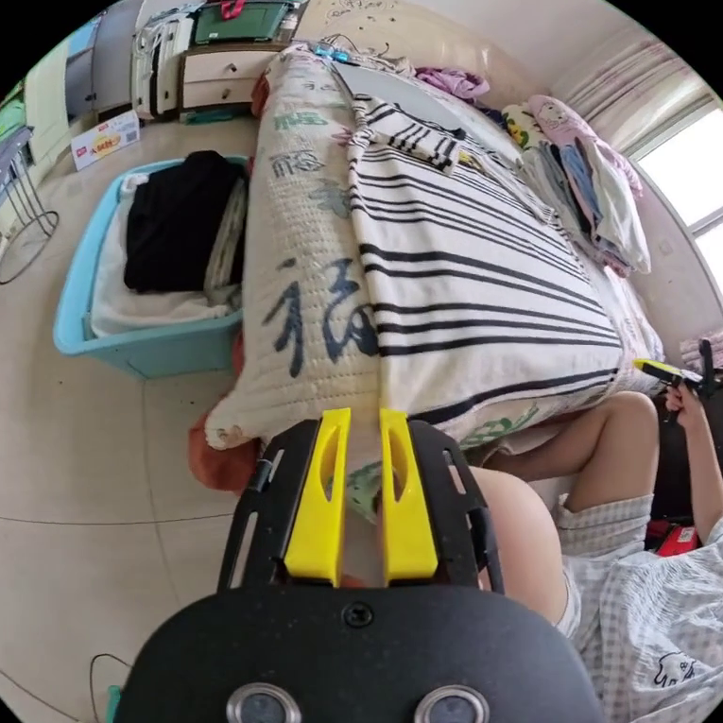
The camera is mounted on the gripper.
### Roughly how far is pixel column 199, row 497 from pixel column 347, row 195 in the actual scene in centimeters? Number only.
67.5

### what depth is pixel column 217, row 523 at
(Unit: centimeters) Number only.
50.2

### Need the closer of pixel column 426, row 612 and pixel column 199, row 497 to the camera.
pixel column 426, row 612

